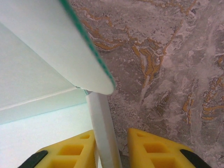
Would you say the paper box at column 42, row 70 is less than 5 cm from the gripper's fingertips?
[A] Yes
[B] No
B
